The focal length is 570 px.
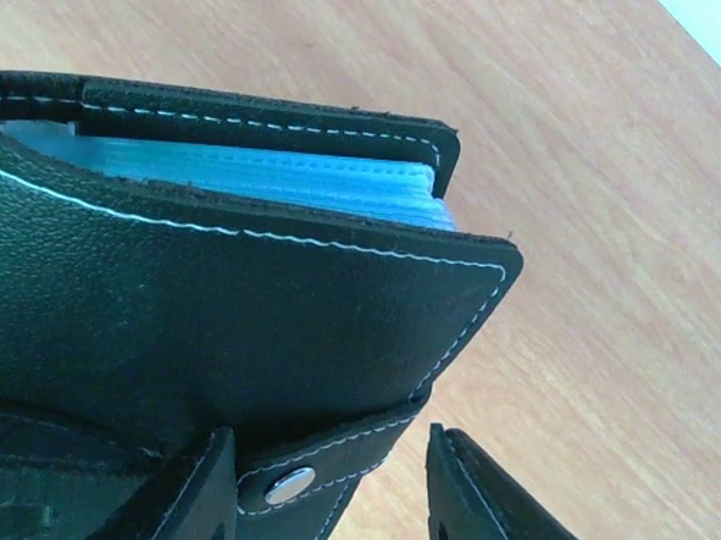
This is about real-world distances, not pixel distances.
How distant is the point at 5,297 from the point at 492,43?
0.441m

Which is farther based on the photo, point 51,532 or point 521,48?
point 521,48

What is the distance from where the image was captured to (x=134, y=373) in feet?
0.241

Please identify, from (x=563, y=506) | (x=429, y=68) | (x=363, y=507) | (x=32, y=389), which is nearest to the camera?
(x=32, y=389)

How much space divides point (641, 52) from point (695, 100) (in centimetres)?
6.1

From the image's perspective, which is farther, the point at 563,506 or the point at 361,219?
the point at 563,506

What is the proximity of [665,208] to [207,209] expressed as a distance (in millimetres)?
468

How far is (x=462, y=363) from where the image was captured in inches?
15.25

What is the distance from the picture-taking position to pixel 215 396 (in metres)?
0.082

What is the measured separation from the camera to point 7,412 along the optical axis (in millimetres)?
72

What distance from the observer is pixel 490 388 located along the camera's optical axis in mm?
389

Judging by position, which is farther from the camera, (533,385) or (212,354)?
(533,385)

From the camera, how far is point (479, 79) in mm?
430

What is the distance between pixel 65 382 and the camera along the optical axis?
0.071m

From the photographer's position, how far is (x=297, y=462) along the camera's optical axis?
0.306ft

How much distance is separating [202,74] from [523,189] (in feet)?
0.798

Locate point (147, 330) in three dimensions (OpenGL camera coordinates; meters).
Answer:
(-0.027, -0.008, -0.069)

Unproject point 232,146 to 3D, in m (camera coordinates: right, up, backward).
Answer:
(-0.018, 0.017, -0.076)

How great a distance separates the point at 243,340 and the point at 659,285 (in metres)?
0.435

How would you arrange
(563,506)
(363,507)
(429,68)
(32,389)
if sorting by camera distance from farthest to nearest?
(429,68), (563,506), (363,507), (32,389)

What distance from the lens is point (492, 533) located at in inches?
2.45

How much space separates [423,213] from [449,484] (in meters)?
0.039

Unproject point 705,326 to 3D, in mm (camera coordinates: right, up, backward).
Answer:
(261, -42, -442)
